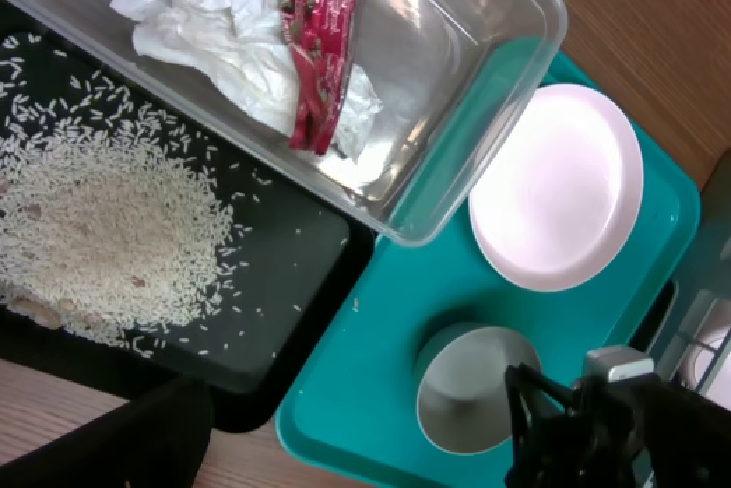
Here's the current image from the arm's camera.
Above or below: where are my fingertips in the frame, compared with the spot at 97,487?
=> above
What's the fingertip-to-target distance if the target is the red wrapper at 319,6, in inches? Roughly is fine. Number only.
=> 11
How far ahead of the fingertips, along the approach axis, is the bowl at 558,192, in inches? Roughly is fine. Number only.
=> 13
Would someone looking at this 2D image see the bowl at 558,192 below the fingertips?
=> no
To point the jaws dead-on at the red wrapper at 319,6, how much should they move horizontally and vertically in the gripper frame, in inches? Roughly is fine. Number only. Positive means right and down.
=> (-3, -3)
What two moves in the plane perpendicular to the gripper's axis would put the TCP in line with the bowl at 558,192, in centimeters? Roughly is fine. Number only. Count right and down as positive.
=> (12, 8)
